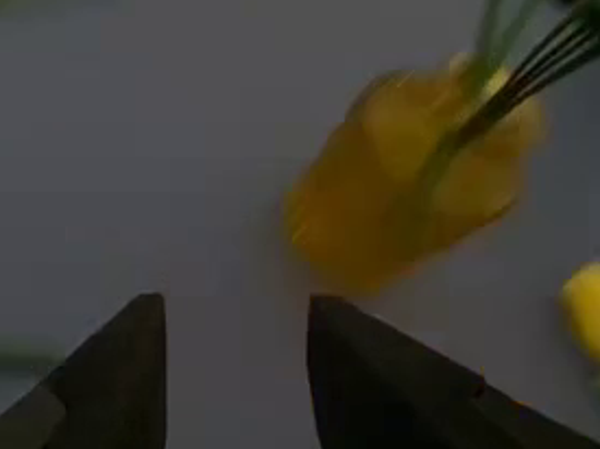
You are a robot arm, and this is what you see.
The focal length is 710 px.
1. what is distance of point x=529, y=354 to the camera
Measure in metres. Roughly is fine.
0.38 m.
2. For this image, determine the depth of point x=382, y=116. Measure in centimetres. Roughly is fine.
28 cm.
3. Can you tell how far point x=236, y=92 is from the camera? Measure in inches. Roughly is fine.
14 in.
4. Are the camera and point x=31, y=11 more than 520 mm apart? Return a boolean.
False
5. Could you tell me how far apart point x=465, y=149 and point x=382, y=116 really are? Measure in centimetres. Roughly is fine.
3 cm.
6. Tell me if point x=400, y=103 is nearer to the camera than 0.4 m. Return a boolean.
True
